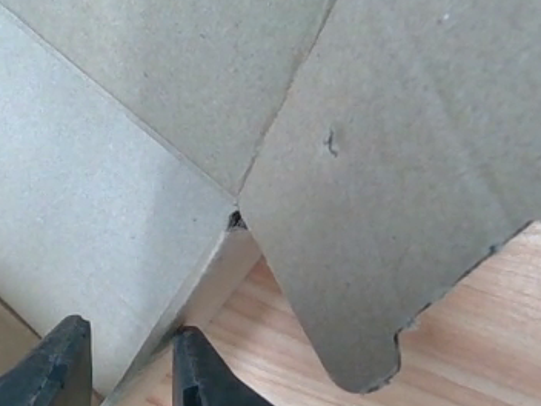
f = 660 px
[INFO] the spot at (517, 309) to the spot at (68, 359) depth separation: 58 mm
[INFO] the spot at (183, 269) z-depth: 181 mm
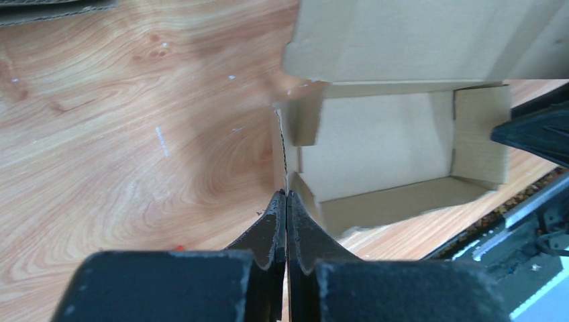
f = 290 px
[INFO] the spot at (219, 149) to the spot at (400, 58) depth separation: 46 mm
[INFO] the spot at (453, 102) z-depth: 285 mm
